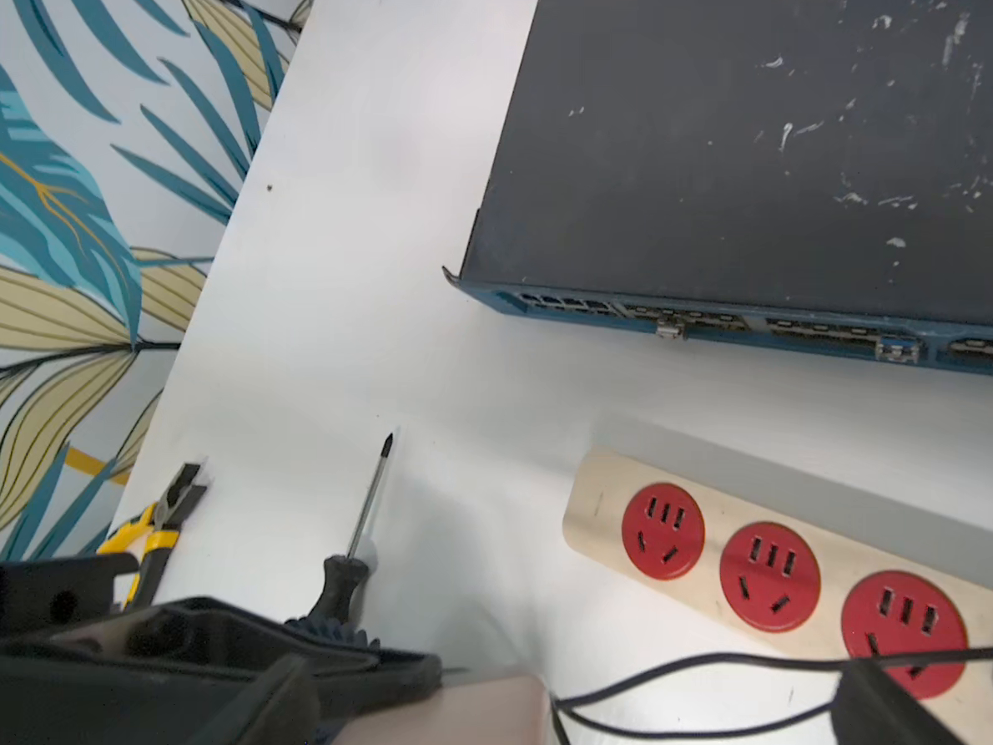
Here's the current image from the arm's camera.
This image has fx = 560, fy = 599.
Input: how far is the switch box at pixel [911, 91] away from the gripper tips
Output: 236 mm
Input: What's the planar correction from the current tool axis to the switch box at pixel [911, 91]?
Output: 131 mm right, 79 mm up
